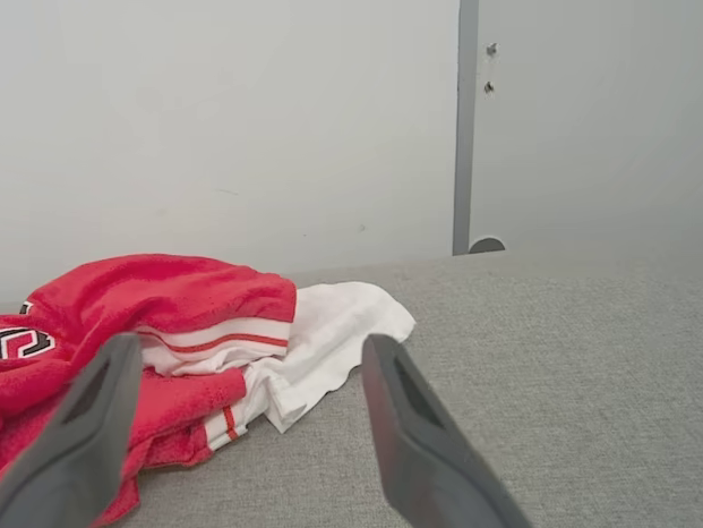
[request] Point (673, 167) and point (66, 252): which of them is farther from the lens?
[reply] point (673, 167)
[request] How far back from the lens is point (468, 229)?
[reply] 70.4 centimetres
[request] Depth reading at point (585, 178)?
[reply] 70.4 centimetres
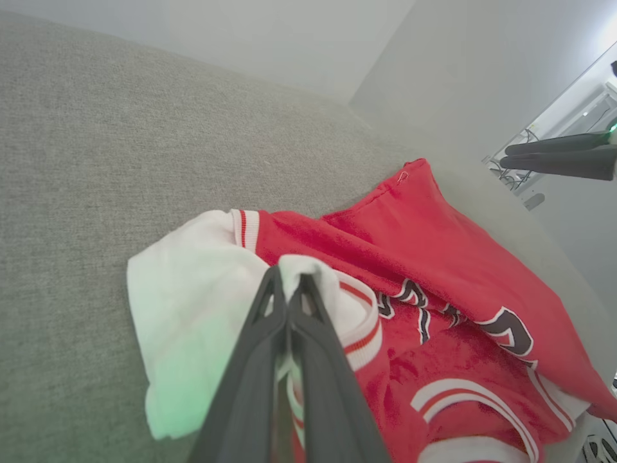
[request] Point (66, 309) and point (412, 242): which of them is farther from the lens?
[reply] point (412, 242)
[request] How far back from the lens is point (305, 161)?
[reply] 25.8 centimetres
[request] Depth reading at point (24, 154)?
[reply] 14.3 centimetres
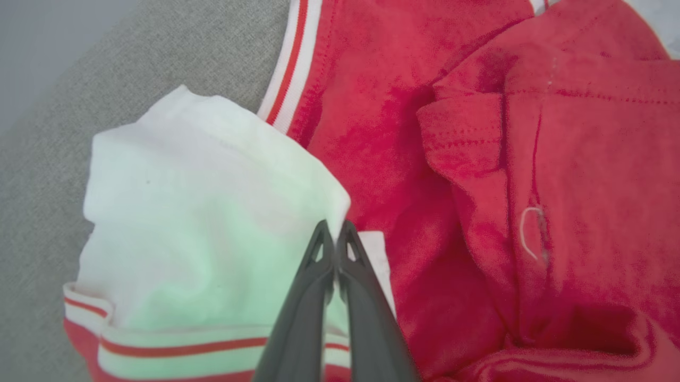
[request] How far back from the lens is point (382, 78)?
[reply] 14.4 centimetres
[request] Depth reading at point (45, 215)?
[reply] 14.1 centimetres
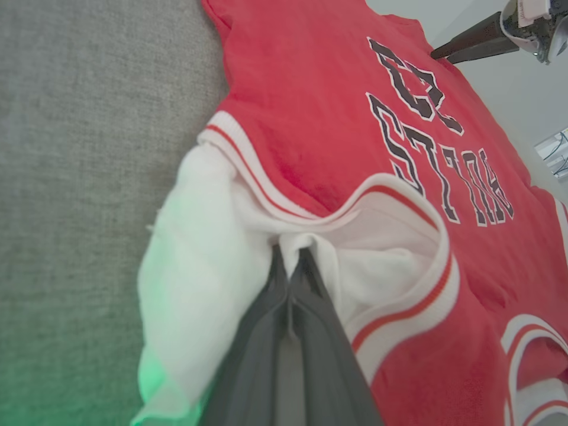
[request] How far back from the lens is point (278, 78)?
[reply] 11.8 centimetres
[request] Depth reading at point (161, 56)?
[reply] 10.4 centimetres
